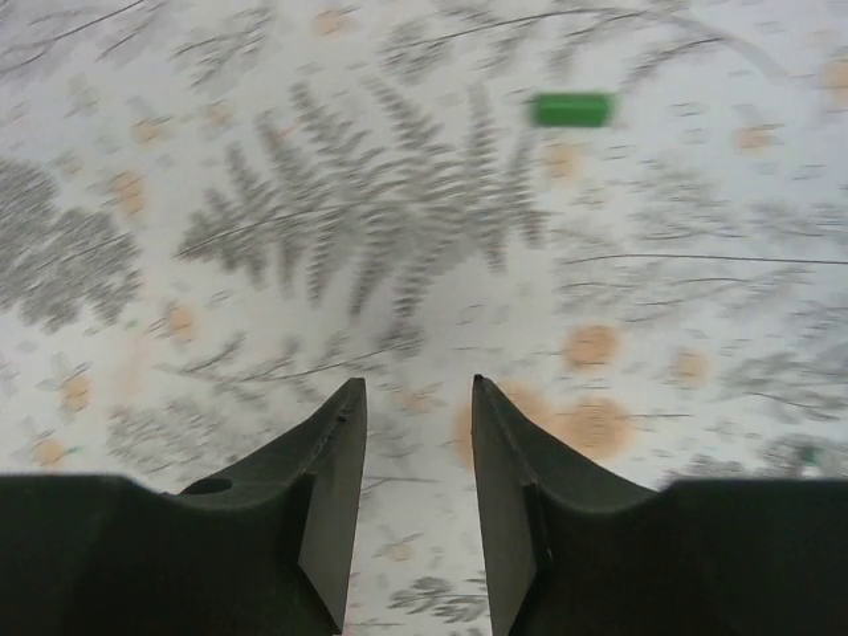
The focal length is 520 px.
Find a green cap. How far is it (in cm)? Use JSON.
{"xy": [554, 109], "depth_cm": 20.5}
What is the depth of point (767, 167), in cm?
21.3
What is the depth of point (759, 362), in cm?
22.9
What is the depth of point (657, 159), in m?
0.214
